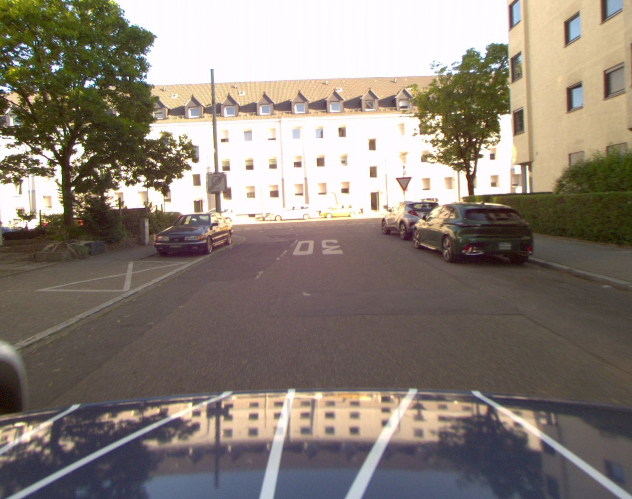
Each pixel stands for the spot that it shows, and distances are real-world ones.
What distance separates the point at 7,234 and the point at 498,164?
43387mm

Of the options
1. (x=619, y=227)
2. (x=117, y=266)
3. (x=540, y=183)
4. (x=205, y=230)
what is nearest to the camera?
(x=619, y=227)

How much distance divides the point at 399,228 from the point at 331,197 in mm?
24962

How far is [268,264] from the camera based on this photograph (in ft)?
33.1

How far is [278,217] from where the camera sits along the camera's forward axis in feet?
115

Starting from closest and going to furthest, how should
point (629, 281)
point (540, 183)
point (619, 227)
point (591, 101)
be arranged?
point (629, 281), point (619, 227), point (591, 101), point (540, 183)

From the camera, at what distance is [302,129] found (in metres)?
37.7

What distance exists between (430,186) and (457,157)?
1807cm

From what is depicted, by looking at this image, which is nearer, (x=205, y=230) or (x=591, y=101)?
(x=205, y=230)

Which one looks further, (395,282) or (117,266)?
(117,266)

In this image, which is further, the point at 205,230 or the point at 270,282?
the point at 205,230

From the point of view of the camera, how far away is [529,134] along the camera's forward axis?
17.5m

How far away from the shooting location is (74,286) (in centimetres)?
788

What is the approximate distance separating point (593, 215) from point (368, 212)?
30.1 metres

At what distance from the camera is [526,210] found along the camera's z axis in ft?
42.7

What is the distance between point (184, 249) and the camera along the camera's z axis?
11.2 m

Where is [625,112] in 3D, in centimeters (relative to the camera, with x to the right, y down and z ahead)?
(1032, -466, 1244)

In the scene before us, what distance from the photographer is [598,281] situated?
283 inches

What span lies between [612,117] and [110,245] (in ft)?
60.3

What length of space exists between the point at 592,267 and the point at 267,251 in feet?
29.1

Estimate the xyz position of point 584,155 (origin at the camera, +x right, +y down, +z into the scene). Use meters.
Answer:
(10.44, -3.75, 14.59)

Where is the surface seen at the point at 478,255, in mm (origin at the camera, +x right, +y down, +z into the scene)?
(3472, 103, 8175)

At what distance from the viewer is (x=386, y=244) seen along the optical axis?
13847 millimetres
